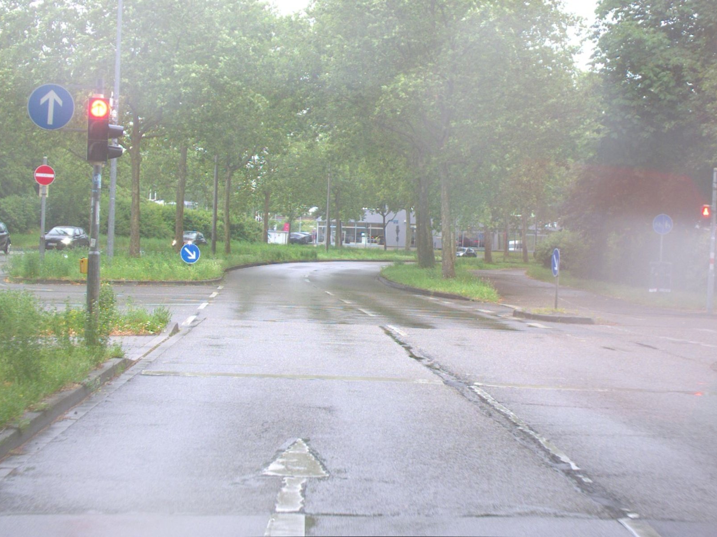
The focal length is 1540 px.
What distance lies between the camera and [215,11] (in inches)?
2031

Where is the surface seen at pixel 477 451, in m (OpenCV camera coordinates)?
(0.87, 1.32, 11.15)

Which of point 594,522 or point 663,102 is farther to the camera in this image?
point 663,102

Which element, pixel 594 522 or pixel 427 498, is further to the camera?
pixel 427 498

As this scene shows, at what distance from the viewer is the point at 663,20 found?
58.1 metres

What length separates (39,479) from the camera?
8.96 m

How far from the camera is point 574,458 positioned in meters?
11.1

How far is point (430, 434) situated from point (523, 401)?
3531 millimetres

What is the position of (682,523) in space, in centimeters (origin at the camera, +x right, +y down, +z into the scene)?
(178, 139, 844)

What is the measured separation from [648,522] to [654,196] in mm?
48243

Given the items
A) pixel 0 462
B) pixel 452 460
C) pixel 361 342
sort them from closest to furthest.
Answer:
pixel 0 462, pixel 452 460, pixel 361 342

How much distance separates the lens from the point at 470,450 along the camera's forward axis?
1116cm

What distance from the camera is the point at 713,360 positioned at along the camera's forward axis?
2278cm

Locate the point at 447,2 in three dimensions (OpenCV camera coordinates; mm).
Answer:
(3195, -9475, 55013)

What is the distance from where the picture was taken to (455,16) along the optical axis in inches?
2046

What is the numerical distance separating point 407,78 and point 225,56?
7424 mm

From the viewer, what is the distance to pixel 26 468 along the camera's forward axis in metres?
8.74

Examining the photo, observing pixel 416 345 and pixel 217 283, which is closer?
pixel 416 345

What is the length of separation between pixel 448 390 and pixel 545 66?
42.6 m

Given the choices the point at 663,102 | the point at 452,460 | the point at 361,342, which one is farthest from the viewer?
the point at 663,102

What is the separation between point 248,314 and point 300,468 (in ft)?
60.7

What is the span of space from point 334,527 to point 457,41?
4818 centimetres

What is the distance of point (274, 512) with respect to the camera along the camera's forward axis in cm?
853
